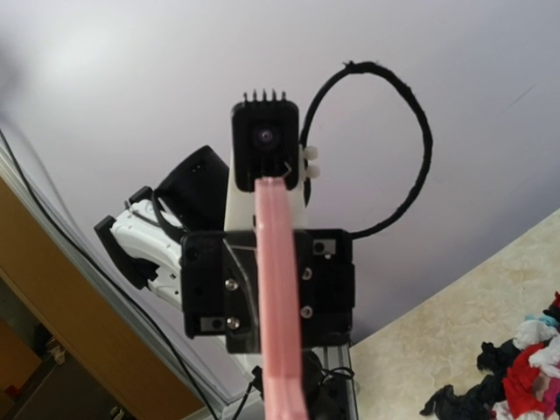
Checking: how far is point [339, 339] from point [197, 118]? Report lengths in centimeters. Digits only.
=> 53.0
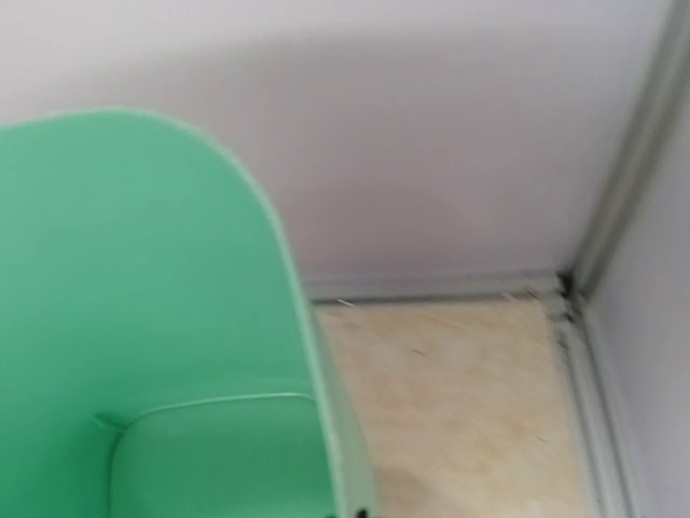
Checking: how far is point [495, 335] from point [587, 435]? Report lengths in centimeters. Digits only.
=> 13.3
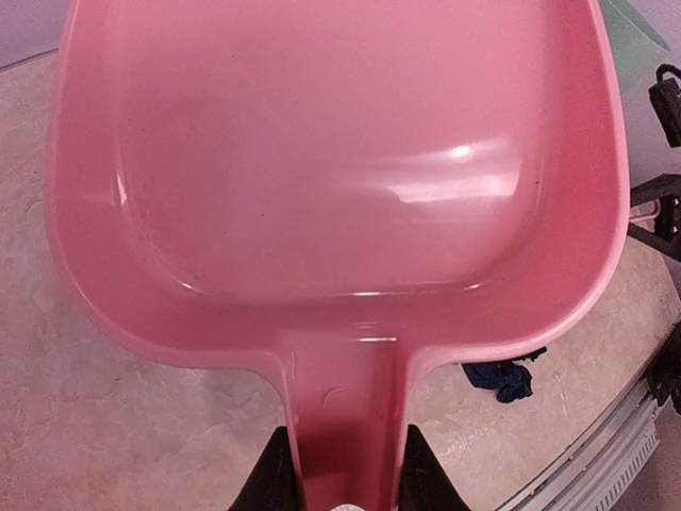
Checking: how far is point [374, 475] from point [175, 267]? Report lengths in centimeters. Digits only.
=> 7.0
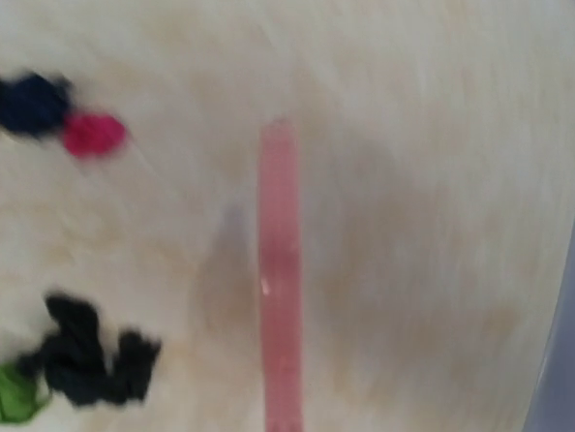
Checking: how far is point [128, 237] from point [495, 409]? Report lengths in centimeters. Digits only.
=> 31.6
